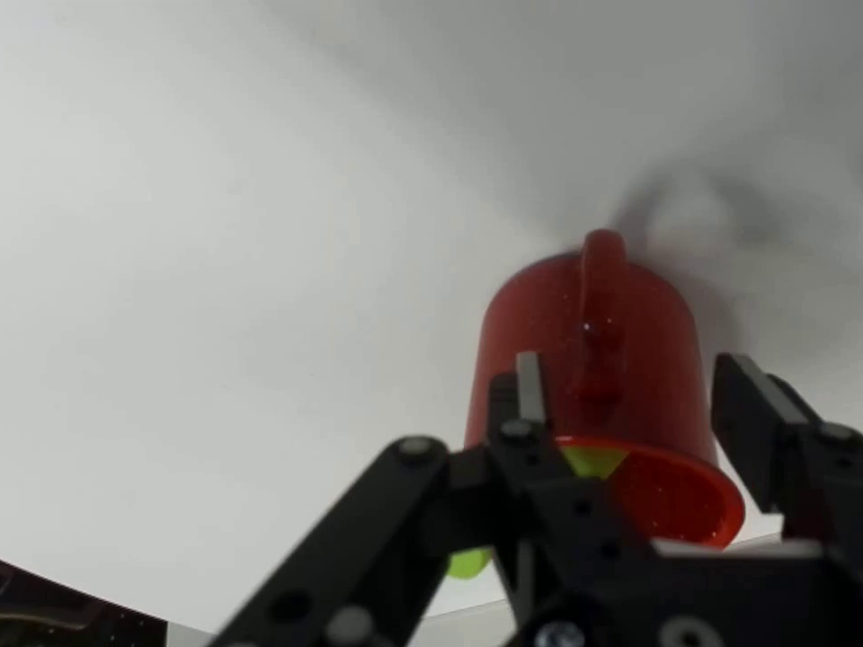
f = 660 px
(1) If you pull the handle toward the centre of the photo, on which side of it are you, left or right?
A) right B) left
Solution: B)
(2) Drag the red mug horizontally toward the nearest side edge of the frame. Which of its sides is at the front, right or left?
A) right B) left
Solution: A)
